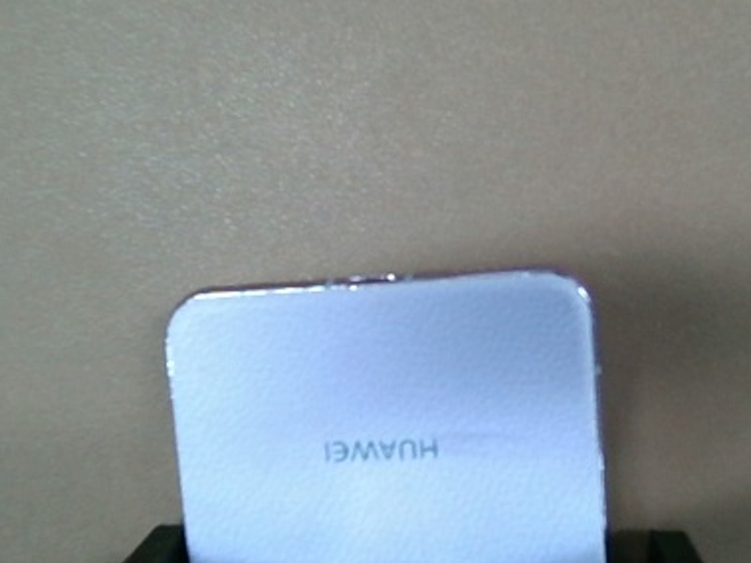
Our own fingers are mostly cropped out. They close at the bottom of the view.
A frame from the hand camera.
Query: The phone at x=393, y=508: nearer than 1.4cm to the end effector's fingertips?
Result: no
